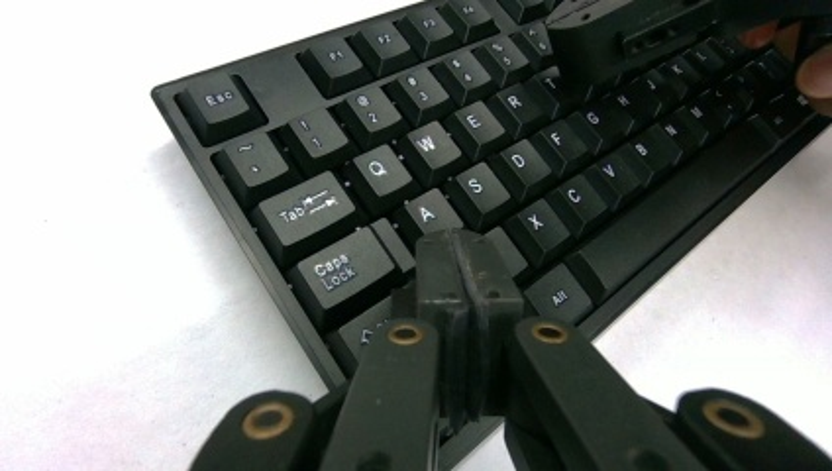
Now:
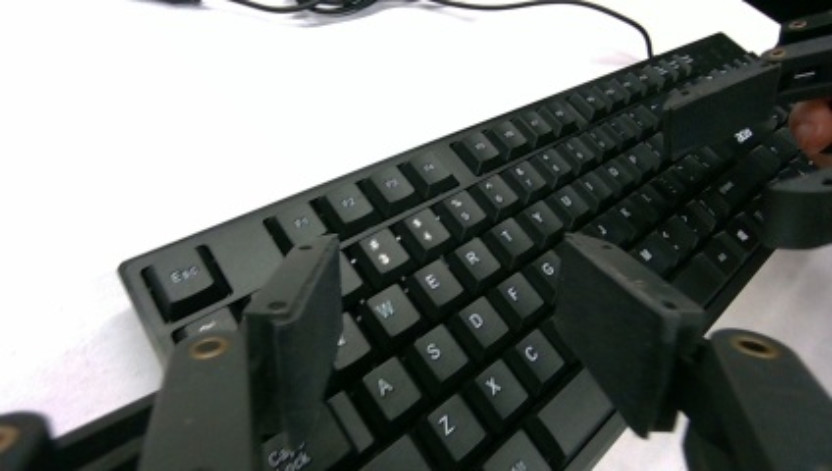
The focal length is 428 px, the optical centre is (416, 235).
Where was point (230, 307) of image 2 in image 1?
[269, 134]
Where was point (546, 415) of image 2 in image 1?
[588, 252]
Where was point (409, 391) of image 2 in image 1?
[451, 220]
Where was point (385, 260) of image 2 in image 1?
[424, 97]
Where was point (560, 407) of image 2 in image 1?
[602, 246]
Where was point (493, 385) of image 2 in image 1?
[535, 221]
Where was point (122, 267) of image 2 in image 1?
[154, 92]
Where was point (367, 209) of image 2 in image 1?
[405, 46]
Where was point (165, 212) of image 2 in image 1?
[192, 55]
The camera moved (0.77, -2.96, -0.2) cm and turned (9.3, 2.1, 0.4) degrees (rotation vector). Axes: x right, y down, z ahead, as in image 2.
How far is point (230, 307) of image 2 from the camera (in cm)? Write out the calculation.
Match in image 1: (269, 134)
Lens distortion: small
Corrected for the turn = (269, 134) rotated by (-9.3, -2.1, -0.4) degrees = (255, 205)
Disparity in y = 205 - 307 = -102 px
Pixels from centre = 205 - 235 = -30 px
Depth = (focal length × move down - pixels from centre × move ahead) / disparity = (428 × (-2.96) - (-30) × (-0.2)) / (-102) = (-1266.88 - 6) / (-102) = -1272.88 / (-102) = 12.5 cm
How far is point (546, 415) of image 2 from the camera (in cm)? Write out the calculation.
Match in image 1: (588, 252)
Lens distortion: small
Corrected for the turn = (588, 252) rotated by (-9.3, -2.1, -0.4) degrees = (574, 321)
Disparity in y = 321 - 415 = -94 px
Pixels from centre = 321 - 235 = 86 px
Depth = (focal length × move down - pixels from centre × move ahead) / disparity = (428 × (-2.96) - 86 × (-0.2)) / (-94) = (-1266.88 - (-17.2)) / (-94) = -1249.68 / (-94) = 13.3 cm
